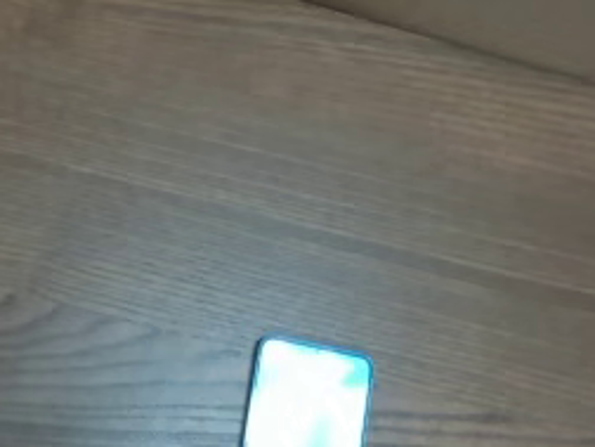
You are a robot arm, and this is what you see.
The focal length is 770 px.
Would you say point [15, 386] is behind point [237, 107], depth-wise, from the camera's view? True or false?
false

Where along the depth axis is point [17, 157], counting from the camera? Use a full sentence.
From the look of it, point [17, 157] is 47.7 cm from the camera.

is the camera less than 80 cm away from point [213, 55]
True or false?
true

What's the distance to point [376, 235] from the camera position? Use a full sentence.
Seen from the camera, point [376, 235] lies at a depth of 54.4 cm.

At what distance from the camera does point [166, 301] appear? Use a full sentence.
The image puts point [166, 301] at a depth of 48.2 cm.

